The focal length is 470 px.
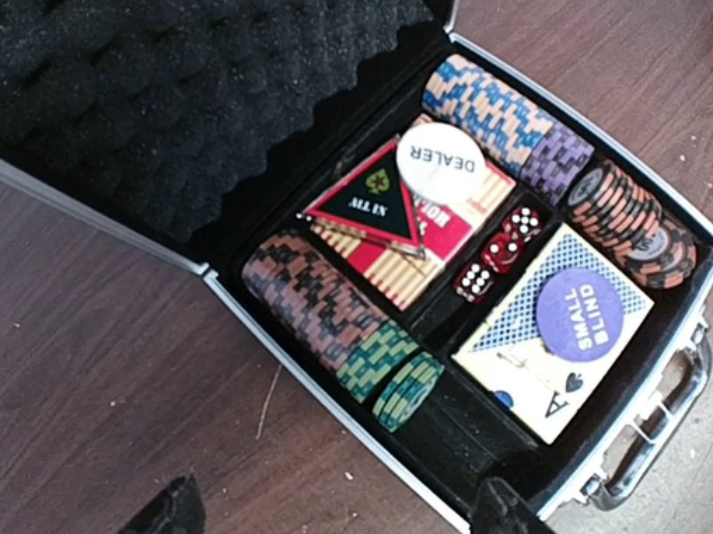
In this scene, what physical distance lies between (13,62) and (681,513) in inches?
13.43

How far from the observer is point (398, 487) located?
8.95 inches

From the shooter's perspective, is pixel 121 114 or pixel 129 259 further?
pixel 129 259

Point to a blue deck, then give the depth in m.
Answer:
[530,360], 0.211 m

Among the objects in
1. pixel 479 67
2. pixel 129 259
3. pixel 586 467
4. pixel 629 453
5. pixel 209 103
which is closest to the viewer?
pixel 209 103

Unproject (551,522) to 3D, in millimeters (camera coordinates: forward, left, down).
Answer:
(211, -104, 134)

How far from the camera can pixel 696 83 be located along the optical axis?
265mm

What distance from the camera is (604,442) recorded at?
0.189 m

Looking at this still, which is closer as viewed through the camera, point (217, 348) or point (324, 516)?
point (324, 516)

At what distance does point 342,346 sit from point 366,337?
11 mm

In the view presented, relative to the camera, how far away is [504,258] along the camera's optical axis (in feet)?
0.764

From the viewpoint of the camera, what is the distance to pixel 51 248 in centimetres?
29.8

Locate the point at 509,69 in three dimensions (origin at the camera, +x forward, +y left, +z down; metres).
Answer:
(0.248, -0.090, -0.114)

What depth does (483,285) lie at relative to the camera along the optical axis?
0.230 metres

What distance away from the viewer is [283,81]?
0.195 meters

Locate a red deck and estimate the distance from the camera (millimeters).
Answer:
[432,241], 235 millimeters

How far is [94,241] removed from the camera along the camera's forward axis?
0.961 feet

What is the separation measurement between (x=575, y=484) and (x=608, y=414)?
0.118 ft

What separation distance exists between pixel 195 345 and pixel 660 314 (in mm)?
256
